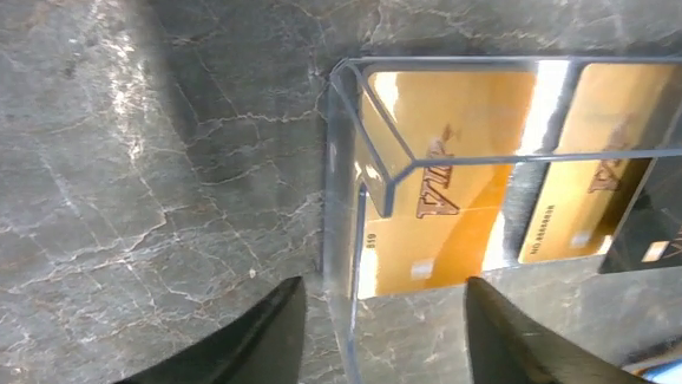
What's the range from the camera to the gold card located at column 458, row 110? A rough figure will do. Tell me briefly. It's about 17 centimetres away.
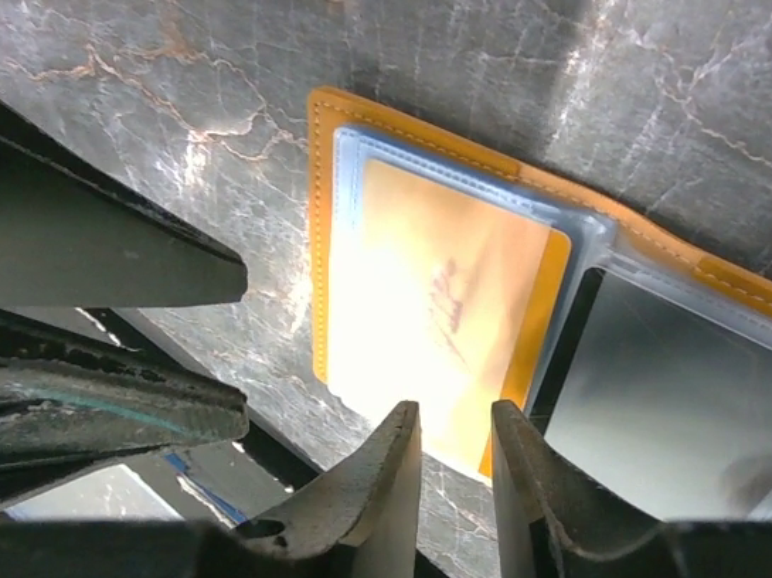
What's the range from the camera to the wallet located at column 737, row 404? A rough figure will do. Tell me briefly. It's about 12 centimetres away.
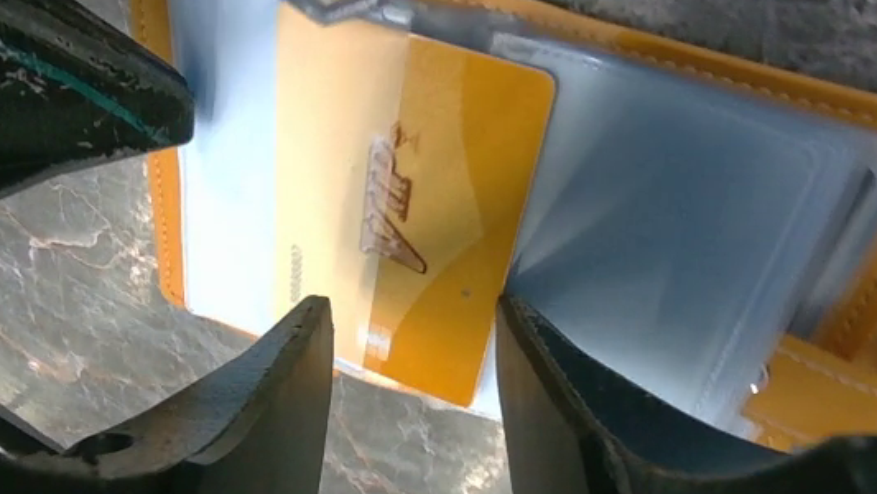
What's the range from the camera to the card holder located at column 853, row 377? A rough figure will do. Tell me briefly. It's about 13 centimetres away.
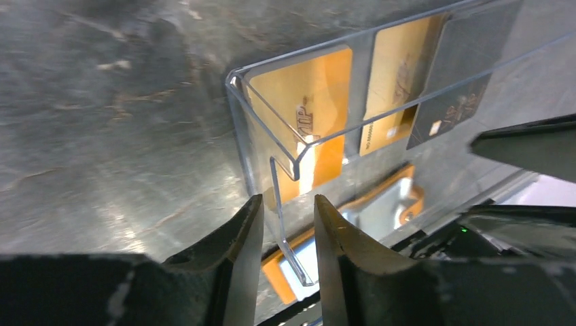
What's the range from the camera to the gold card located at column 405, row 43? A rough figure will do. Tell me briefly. It's about 17 centimetres away.
